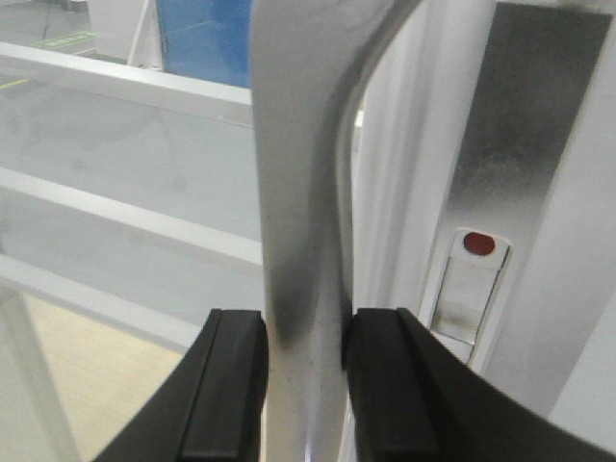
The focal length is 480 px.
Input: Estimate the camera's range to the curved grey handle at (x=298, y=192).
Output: roughly 0.092 metres
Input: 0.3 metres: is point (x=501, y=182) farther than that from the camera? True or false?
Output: false
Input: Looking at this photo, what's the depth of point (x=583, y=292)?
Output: roughly 0.221 metres
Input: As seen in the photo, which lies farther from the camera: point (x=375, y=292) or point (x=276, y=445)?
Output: point (x=375, y=292)
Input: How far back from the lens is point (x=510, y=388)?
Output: roughly 0.240 metres
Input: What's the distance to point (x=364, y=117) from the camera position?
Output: roughly 0.235 metres
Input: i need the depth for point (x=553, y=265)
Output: roughly 0.219 metres
